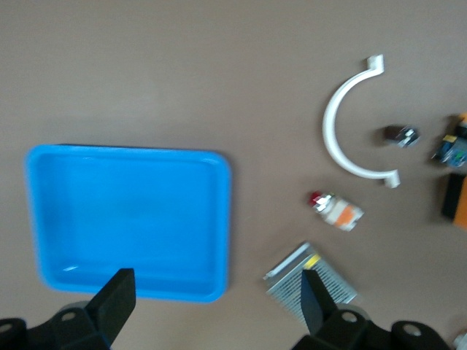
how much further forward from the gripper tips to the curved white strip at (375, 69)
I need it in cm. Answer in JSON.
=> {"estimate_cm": 25.6}
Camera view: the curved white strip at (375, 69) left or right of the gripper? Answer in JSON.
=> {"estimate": "right"}
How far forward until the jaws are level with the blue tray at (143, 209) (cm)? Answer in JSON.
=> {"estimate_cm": 32.4}
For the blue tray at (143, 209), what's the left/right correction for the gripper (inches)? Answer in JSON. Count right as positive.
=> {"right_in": -5.9}
